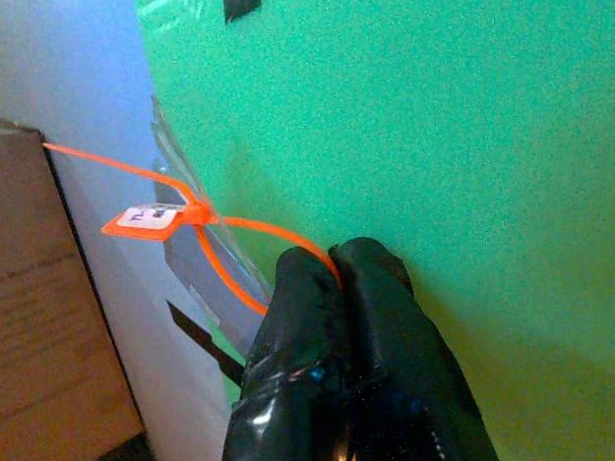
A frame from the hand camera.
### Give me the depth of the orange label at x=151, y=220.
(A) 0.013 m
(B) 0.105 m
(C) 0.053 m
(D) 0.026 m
(B)

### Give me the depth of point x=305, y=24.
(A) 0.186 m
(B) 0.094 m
(B)

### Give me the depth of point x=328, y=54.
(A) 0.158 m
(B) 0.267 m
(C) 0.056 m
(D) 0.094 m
(D)

